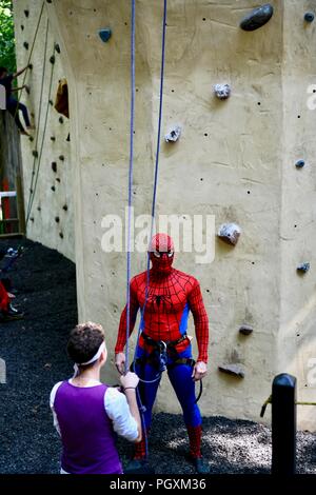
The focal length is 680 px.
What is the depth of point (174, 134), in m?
5.215
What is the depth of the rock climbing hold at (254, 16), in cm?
483.6
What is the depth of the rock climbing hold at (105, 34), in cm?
519.9
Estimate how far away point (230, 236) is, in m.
5.232
